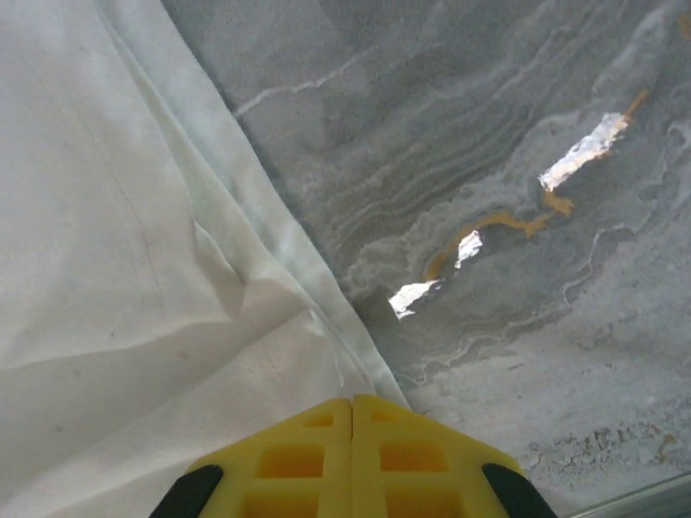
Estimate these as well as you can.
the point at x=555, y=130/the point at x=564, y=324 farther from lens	the point at x=564, y=324
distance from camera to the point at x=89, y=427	164 mm
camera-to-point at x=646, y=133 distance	82 mm
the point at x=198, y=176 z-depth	101 mm
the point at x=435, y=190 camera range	94 mm
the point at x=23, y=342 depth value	143 mm
